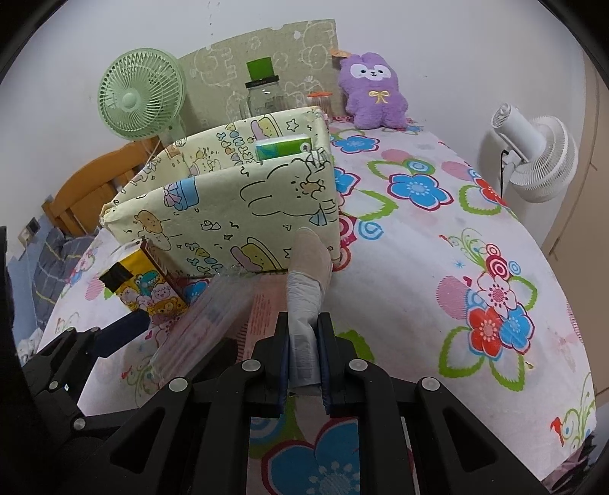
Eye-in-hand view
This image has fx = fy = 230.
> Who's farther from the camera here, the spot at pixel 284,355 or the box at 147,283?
The box at 147,283
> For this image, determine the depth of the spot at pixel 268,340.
9.8 cm
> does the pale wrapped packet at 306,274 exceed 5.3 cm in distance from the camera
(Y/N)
Y
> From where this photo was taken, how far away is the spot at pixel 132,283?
14.8 cm
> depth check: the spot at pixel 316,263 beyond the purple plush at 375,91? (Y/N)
N
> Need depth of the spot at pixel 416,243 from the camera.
19.0 cm
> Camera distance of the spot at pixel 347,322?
15.6 cm
